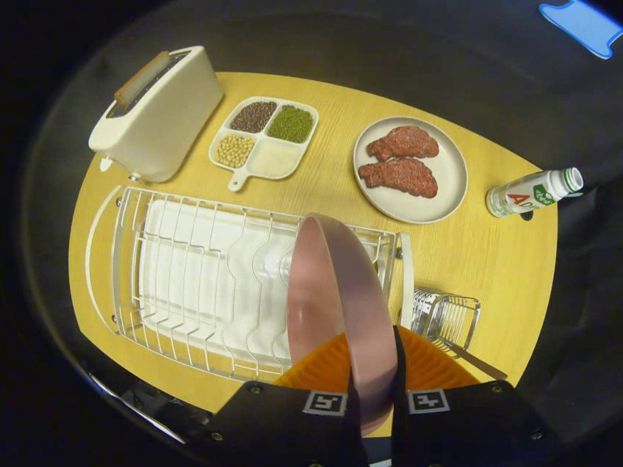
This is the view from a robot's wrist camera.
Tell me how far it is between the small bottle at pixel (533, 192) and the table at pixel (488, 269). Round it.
7 inches
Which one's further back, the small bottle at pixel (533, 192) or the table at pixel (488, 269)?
The table
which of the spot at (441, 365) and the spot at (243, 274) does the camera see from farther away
The spot at (243, 274)
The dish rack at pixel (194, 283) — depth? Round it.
13 inches
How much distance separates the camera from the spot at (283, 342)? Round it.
13 inches
